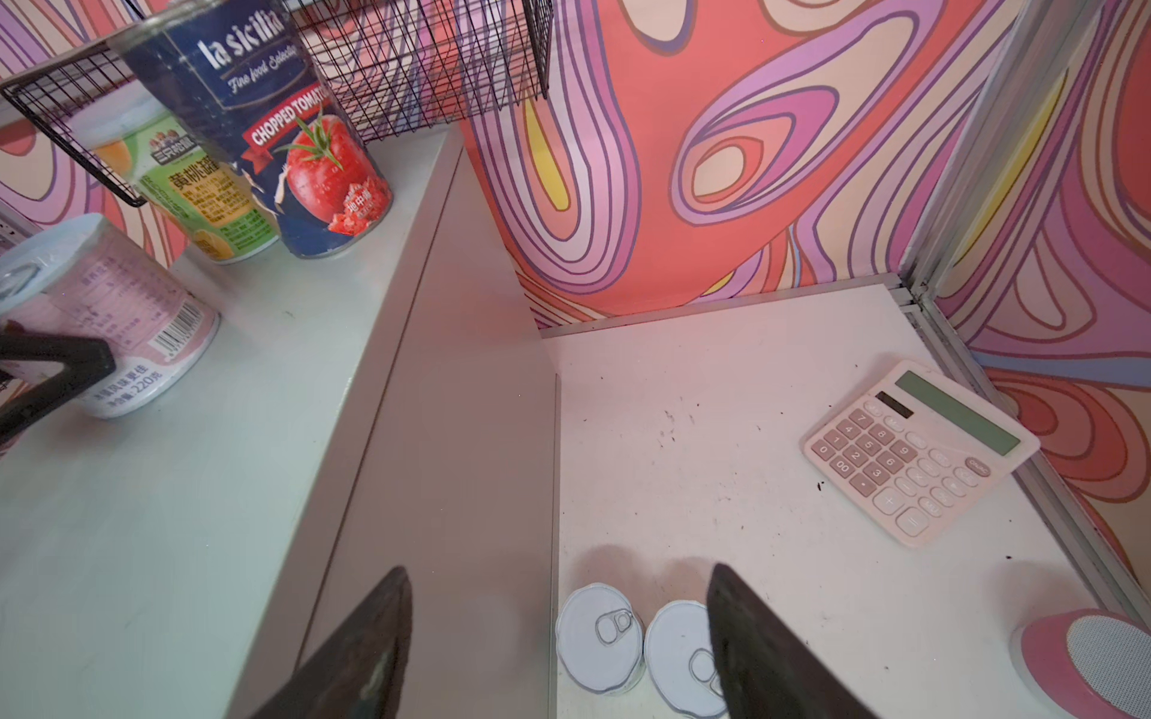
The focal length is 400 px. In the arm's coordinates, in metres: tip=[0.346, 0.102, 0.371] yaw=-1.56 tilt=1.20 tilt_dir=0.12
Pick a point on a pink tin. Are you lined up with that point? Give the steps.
Pink tin: pixel (118, 312)
Spot straight below the gripper: (656, 693)
Error right in the picture ~ -0.202 m
Error up in the picture ~ 0.117 m
Picture right, in the arm's axes = (cos(yaw), sin(yaw)) = (cos(-1.56), sin(-1.56)) = (0.011, -1.000)
Picture up, in the arm's axes = (-sin(yaw), cos(yaw)) = (1.000, 0.011)
Move = error right * picture right + error up * picture up = -0.202 * (0.011, -1.000) + 0.117 * (1.000, 0.011) = (0.115, 0.203) m
New position = tip + move = (0.346, 0.102) + (0.115, 0.203) = (0.461, 0.305) m
Length of the move = sqrt(0.115**2 + 0.203**2) = 0.233 m
Lined up (within 0.02 m)? 0.233 >= 0.02, so no
